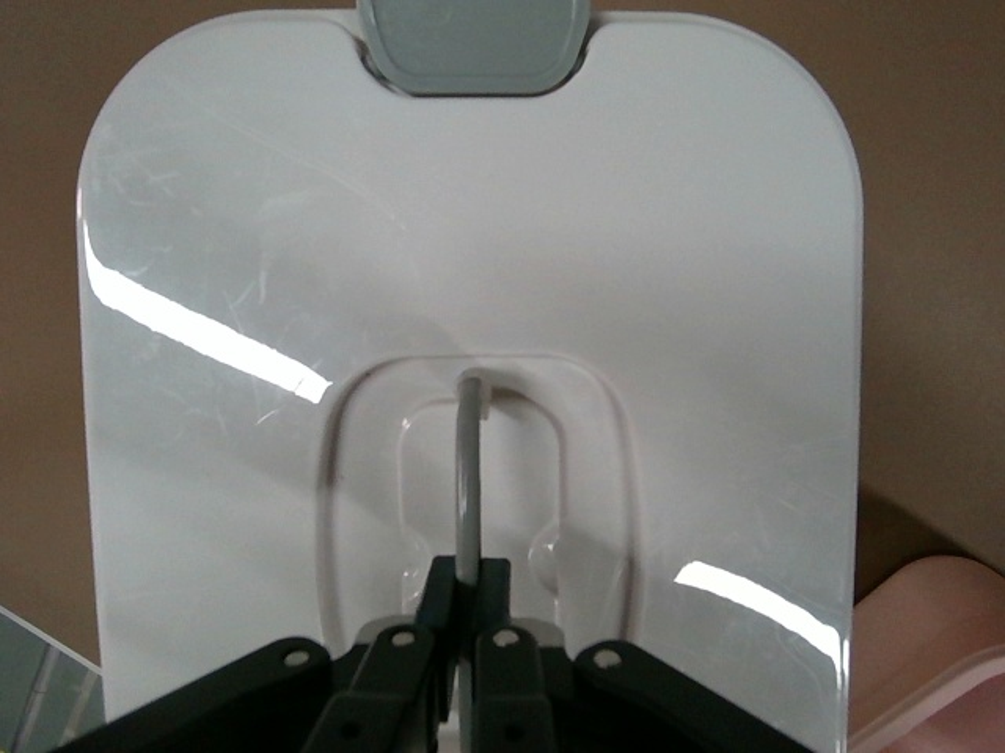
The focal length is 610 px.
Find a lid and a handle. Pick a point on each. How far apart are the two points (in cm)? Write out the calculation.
Lid: pixel (314, 283), depth: about 17.2 cm
Handle: pixel (467, 469), depth: about 16.0 cm
Gap in the image plane: about 6.7 cm
Depth gap = 17.2 - 16.0 = 1.2 cm
Total distance = sqrt(gap in the image plane^2 + depth gap^2) = sqrt(6.7^2 + 1.2^2) = 6.8 cm
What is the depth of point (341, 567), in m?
0.183
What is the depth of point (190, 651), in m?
0.181
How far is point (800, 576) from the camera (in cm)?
17.8
